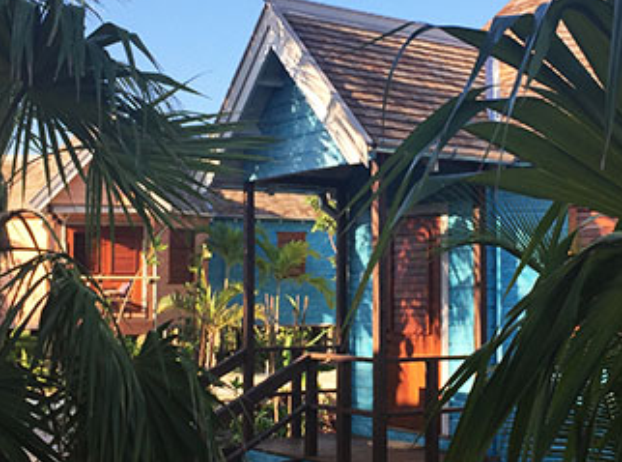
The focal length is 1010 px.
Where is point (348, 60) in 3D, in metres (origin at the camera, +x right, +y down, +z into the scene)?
(0.38, -1.72, 10.18)

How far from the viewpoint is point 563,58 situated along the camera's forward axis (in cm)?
216

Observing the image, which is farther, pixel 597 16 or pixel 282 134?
pixel 282 134

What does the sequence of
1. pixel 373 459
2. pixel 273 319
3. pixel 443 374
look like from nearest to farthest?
pixel 373 459, pixel 443 374, pixel 273 319

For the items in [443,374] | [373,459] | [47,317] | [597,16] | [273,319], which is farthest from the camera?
[273,319]

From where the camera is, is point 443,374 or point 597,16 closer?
point 597,16

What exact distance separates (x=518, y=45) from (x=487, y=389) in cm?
78

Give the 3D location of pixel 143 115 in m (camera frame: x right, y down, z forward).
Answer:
(-0.86, -0.60, 5.28)

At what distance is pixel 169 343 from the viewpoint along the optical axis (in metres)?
5.46

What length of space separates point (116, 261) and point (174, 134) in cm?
2145

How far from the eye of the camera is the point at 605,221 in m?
9.49

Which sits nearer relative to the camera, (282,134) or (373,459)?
(373,459)

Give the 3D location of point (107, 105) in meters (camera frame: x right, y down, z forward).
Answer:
(-1.05, -0.65, 5.28)

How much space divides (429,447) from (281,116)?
3.95m

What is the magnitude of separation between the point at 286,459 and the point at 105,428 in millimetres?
5670

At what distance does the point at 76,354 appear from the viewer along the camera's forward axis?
4697mm

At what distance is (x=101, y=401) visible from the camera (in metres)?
4.65

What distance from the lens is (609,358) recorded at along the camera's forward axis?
3030mm

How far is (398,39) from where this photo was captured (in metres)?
10.8

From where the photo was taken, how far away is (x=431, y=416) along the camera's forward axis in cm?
260

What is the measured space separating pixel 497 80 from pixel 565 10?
28.5ft

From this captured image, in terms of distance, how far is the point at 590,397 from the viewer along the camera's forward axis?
95.2 inches

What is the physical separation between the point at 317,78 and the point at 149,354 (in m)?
5.03
